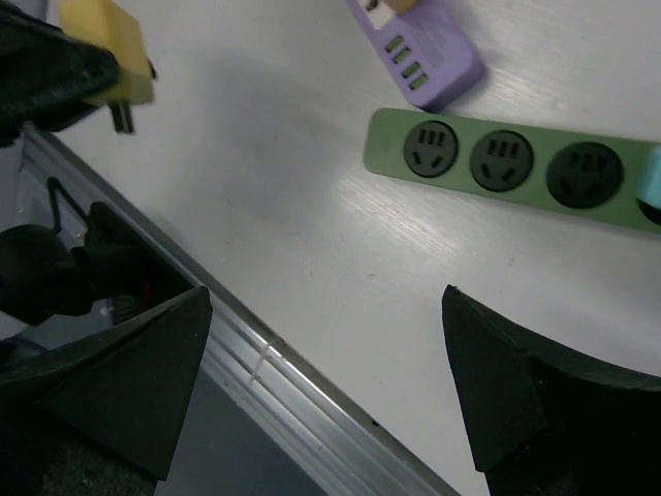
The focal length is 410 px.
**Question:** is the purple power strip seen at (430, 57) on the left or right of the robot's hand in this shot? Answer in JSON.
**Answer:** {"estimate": "right"}

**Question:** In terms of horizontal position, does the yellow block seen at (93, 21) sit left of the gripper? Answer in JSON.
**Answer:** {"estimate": true}

